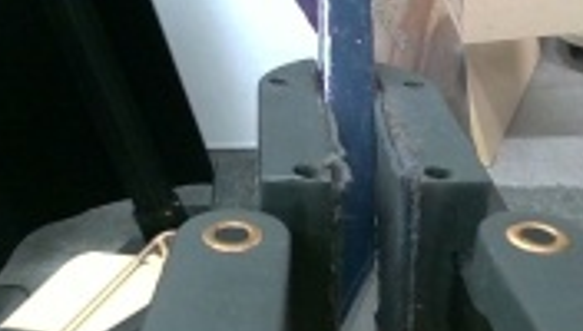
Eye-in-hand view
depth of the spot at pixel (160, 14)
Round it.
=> I'd estimate 188 centimeters.
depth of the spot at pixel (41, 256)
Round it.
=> I'd estimate 175 centimeters.
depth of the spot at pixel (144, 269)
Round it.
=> I'd estimate 69 centimeters.
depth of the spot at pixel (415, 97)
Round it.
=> I'd estimate 10 centimeters.
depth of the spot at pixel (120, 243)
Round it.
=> I'd estimate 176 centimeters.
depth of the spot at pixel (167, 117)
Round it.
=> I'd estimate 179 centimeters.
